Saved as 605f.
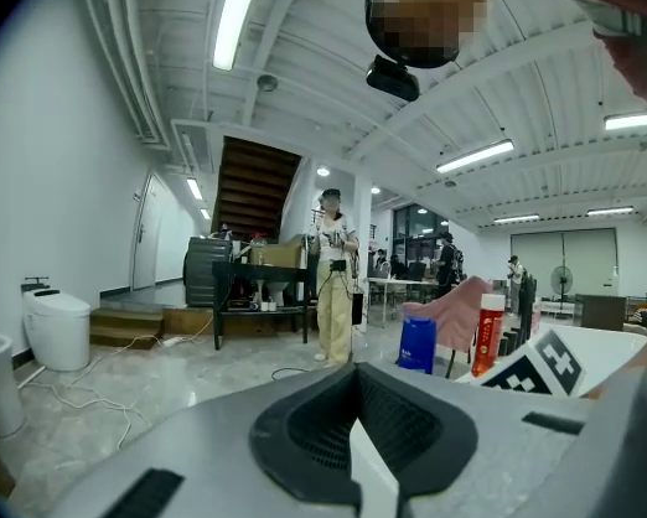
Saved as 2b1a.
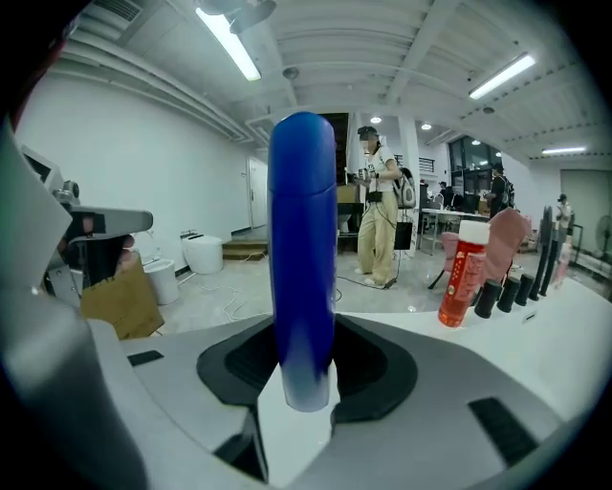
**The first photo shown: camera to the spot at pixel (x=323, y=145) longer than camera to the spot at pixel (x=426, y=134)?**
yes

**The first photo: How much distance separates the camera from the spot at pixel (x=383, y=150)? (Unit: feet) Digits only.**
9.3

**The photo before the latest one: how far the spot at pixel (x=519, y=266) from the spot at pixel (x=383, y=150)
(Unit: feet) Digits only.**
15.0

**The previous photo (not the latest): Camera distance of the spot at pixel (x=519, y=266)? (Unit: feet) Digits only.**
10.9

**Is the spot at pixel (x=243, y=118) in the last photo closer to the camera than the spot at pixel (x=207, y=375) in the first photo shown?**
no

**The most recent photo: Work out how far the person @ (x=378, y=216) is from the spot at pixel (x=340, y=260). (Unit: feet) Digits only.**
3.4

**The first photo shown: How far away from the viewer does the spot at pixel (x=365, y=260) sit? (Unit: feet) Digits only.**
10.0

